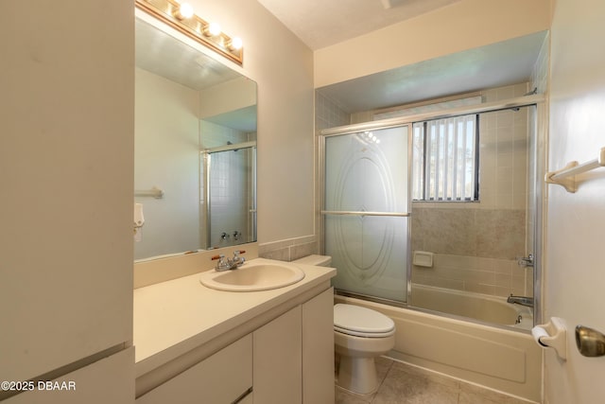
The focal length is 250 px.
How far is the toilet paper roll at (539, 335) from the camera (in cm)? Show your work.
Opposite edges: (534, 326), (548, 347)
Physical span ≈ 9.3 cm
Span in pixels = √((548 - 534)² + (347 - 326)²) = 25 px
Distance = focal length · physical span / span in pixels = 250 · 9.3 / 25 = 93.0 cm
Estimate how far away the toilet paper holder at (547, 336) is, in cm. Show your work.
Opposite edges: (561, 318), (561, 359)
Physical span ≈ 15.1 cm
Span in pixels = 359 - 318 = 41 px
Distance = focal length · physical span / span in pixels = 250 · 15.1 / 41 = 92.1 cm
